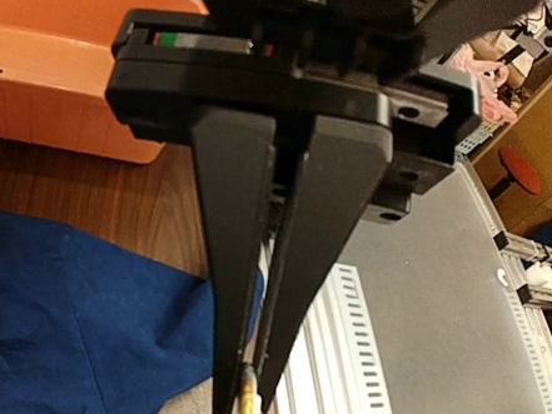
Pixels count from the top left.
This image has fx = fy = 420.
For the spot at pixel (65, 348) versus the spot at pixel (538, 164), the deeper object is the spot at pixel (538, 164).
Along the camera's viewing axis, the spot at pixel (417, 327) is 0.466 meters out.
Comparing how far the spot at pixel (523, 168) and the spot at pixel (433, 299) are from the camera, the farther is the spot at pixel (523, 168).
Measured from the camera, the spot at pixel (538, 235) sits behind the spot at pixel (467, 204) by 1.520 meters.
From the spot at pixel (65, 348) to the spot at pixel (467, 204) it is 0.713 meters.
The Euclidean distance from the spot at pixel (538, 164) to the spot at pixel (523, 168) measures 0.276 meters.
